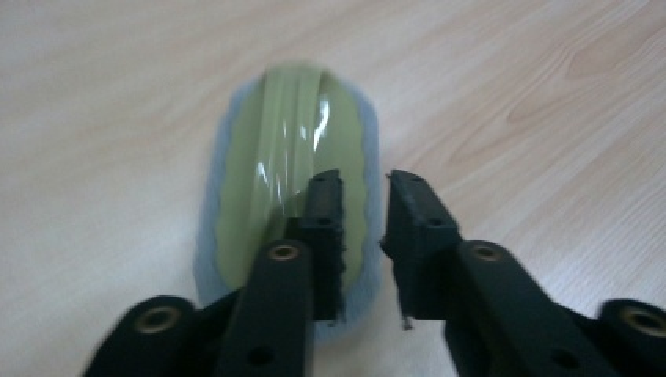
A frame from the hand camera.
The spot at [19, 270] or the spot at [68, 77], farther from camera?
spot at [68, 77]
Quick one: depth of the spot at [252, 40]? Answer in inches. Number only.
8.9
Give an estimate of the distance between the spot at [146, 303] and the spot at [514, 132]. Answer in inches. Number only.
8.0
Range to the spot at [632, 178]? Answer in inches. Number only.
7.4
What's the range from the camera to the spot at [146, 303]? Answer in inches. Number only.
2.4
what is distance of the spot at [514, 132] to the camera
Answer in inches. Number only.
7.8
